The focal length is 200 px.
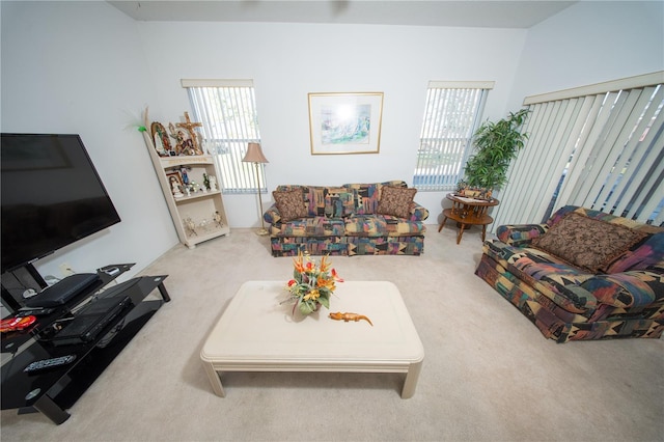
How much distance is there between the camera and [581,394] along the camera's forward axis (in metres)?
1.19

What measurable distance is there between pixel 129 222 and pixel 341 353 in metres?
2.67

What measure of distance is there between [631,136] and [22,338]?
4.74 m

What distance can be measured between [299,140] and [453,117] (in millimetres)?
2321

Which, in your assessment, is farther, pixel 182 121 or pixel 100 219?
pixel 182 121

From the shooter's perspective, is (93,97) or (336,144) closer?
(93,97)

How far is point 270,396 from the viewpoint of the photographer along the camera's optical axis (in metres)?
1.20

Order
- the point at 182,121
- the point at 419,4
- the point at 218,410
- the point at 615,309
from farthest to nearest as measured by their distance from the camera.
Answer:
the point at 182,121, the point at 419,4, the point at 615,309, the point at 218,410

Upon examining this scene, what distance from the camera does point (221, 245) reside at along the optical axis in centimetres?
290

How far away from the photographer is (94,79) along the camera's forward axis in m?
1.93

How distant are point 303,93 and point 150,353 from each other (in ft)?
10.4

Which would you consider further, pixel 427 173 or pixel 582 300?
pixel 427 173

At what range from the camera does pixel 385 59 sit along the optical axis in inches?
105

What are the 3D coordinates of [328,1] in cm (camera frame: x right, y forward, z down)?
(-4, 212, -232)

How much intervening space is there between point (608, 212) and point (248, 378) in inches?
137

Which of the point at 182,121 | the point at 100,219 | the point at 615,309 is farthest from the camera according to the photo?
the point at 182,121

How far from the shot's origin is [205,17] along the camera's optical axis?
2350mm

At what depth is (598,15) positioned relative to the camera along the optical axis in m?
1.93

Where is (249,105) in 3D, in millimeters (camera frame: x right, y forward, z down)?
(-1162, 2814, -1629)

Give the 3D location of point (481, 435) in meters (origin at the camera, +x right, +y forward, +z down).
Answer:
(0.78, 1.04, 1.11)

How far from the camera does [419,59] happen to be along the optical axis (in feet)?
8.81

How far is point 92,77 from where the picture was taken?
75.4 inches

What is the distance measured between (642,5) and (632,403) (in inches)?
119
